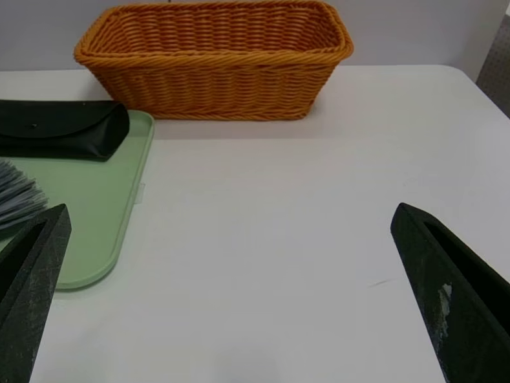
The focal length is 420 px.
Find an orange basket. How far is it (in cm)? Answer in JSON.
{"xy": [216, 62], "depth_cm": 41.1}
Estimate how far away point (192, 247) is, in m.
0.341
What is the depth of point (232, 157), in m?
0.433
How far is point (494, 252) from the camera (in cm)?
32.1
